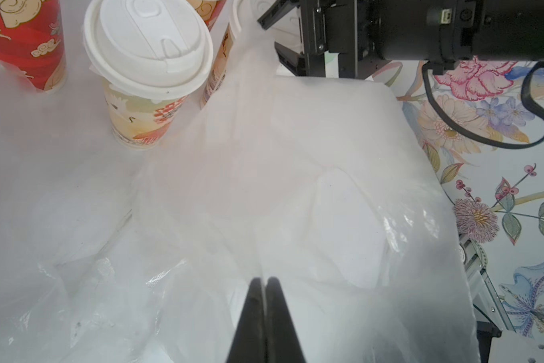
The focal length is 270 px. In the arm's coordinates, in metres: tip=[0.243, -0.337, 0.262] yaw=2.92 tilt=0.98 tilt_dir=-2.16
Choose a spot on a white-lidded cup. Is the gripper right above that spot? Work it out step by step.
White-lidded cup: pixel (148, 45)
Going straight down, the gripper lands at: (159, 278)
Error right in the image: about -0.054 m
Error up in the image: about 0.140 m
Image right, in the arm's axes = (cos(yaw), sin(yaw)) = (cos(2.92), sin(2.92)) = (-0.976, 0.220)
Image up, in the arm's axes = (-sin(yaw), cos(yaw)) = (-0.220, -0.976)
Move = error right * image right + error up * image up = -0.054 * (-0.976, 0.220) + 0.140 * (-0.220, -0.976) = (0.022, -0.149) m
New position = tip + move = (0.243, -0.337) + (0.022, -0.149) = (0.265, -0.486) m
Distance to move = sqrt(0.022^2 + (-0.149)^2) = 0.151 m
Lined up (within 0.02 m)? 0.151 >= 0.02, so no
